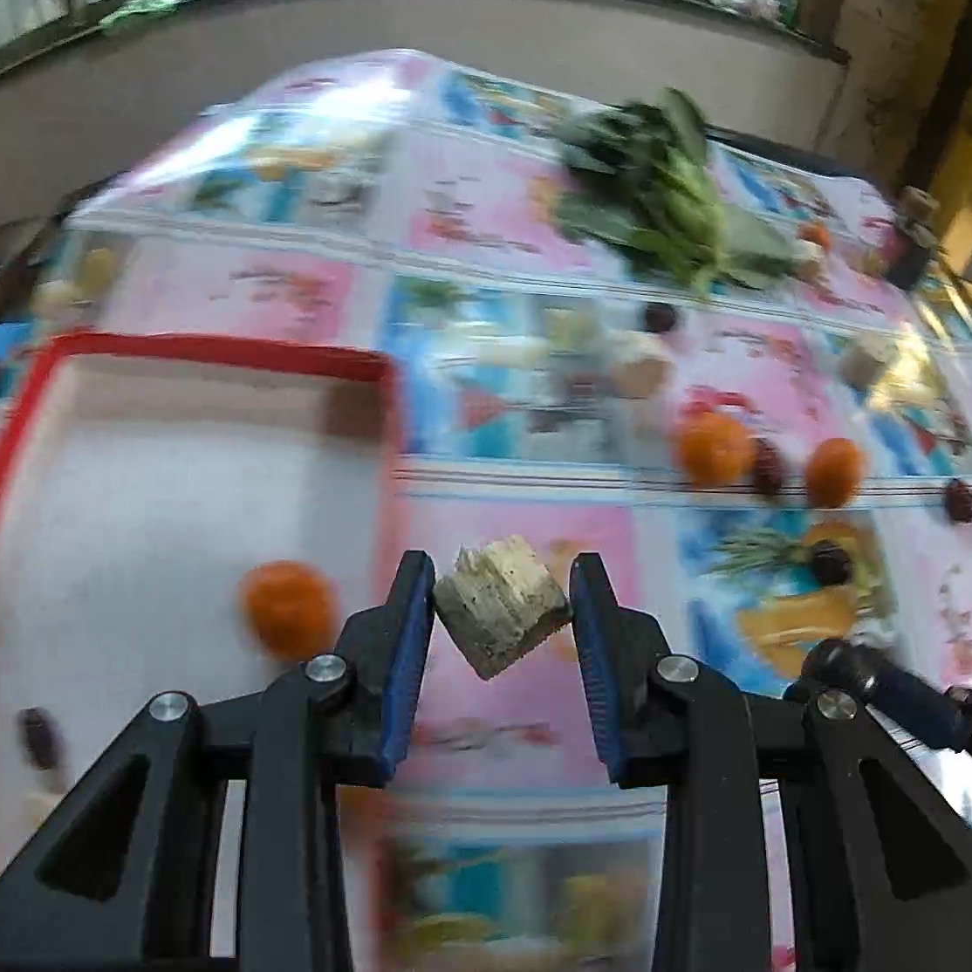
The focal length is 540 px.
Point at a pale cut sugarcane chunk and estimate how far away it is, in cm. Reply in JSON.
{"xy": [500, 603], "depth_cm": 9.6}
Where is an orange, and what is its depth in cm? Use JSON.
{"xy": [287, 599], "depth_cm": 16.0}
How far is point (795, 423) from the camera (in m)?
0.266
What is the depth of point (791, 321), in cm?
32.2
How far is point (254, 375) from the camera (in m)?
0.236
